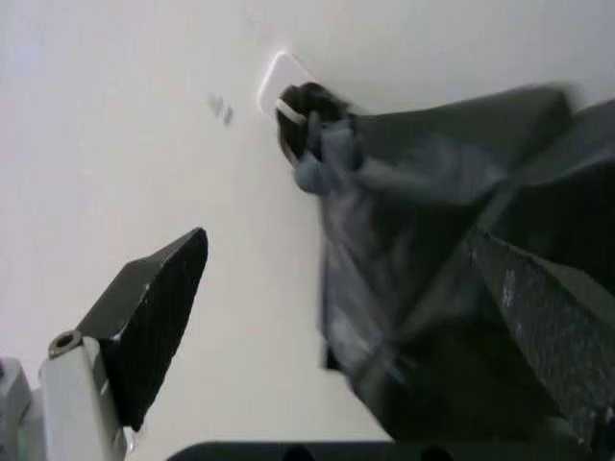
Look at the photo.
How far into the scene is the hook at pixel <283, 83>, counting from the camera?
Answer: Along the camera's viewing axis, the hook at pixel <283, 83> is 299 mm out.
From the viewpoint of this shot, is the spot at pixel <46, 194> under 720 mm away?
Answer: yes
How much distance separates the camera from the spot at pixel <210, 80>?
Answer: Along the camera's viewing axis, the spot at pixel <210, 80> is 316 mm out.
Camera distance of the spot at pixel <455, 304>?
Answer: The spot at pixel <455, 304> lies at roughly 224 mm from the camera.
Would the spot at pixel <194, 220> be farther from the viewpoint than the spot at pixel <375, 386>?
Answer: yes
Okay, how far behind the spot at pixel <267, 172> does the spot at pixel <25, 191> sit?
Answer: The range offset of the spot at pixel <25, 191> beyond the spot at pixel <267, 172> is 85 mm.
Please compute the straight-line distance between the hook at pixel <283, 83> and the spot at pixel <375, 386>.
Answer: A straight line from the hook at pixel <283, 83> to the spot at pixel <375, 386> would be 234 mm long.
